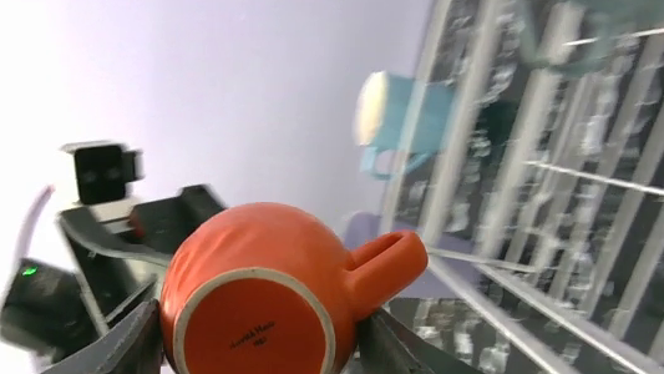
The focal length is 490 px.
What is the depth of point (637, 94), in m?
0.333
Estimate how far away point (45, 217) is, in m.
0.768
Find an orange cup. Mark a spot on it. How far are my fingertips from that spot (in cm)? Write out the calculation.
Where the fingertips would meet: at (264, 310), depth ≈ 14.9 cm
Orange cup: at (267, 294), depth ≈ 11.3 cm
Ahead = object depth - fingertip depth = 11.3 - 14.9 = -3.6 cm
Right of the fingertips ≈ 0.1 cm
Down from the fingertips ≈ -0.8 cm
Total distance = sqrt(ahead^2 + right^2 + down^2) = sqrt((-3.6)^2 + 0.1^2 + (-0.8)^2) = 3.7 cm
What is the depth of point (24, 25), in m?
0.699
